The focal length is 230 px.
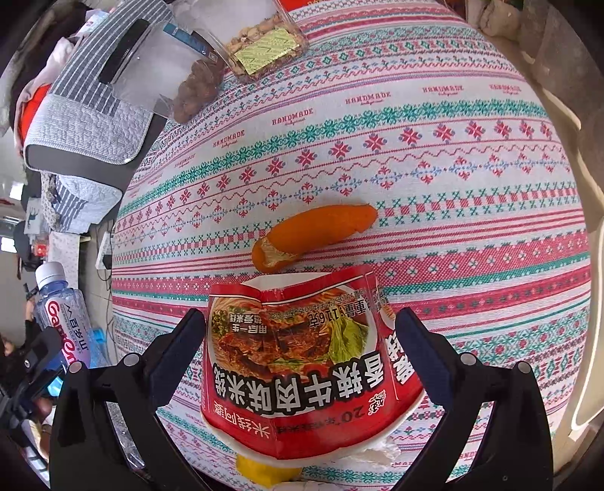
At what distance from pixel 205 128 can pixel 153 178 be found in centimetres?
11.3

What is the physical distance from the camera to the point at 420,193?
145mm

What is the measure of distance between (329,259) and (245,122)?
164 mm

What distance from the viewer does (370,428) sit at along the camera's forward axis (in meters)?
0.077

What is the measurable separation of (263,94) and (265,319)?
0.223m

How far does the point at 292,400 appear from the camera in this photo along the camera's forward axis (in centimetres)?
8.0

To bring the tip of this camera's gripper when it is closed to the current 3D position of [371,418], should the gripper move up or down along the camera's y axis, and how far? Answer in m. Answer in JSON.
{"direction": "down", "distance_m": 0.040}

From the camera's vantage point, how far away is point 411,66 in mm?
149

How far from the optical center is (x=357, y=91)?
0.559 ft

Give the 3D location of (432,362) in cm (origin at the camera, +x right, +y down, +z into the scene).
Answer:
(4.9, 4.4, 7.0)

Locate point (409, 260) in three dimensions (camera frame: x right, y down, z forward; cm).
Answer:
(7.1, 0.9, 14.3)

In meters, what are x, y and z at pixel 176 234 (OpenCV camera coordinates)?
(-0.141, -0.013, 0.233)

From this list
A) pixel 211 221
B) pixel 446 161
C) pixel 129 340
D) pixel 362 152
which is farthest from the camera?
pixel 129 340

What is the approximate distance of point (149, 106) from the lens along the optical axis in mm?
213

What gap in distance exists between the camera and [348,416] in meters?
0.078

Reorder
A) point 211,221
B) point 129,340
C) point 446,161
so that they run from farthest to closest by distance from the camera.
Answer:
1. point 129,340
2. point 211,221
3. point 446,161

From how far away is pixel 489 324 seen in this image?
11.4cm

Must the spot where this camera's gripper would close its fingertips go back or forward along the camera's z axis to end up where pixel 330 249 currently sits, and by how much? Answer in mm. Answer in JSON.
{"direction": "forward", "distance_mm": 37}

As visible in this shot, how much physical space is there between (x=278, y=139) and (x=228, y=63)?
0.439 ft

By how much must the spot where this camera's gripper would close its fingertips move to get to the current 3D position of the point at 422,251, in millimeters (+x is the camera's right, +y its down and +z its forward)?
(79, -33, 11)

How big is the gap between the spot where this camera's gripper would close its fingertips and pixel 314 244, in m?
0.047

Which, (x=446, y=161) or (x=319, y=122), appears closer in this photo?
(x=446, y=161)

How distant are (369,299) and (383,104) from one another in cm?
15.9

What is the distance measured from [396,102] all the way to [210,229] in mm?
205

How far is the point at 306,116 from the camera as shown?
0.187 metres

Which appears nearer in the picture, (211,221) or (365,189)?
(365,189)

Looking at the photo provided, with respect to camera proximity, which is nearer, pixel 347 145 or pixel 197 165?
pixel 347 145
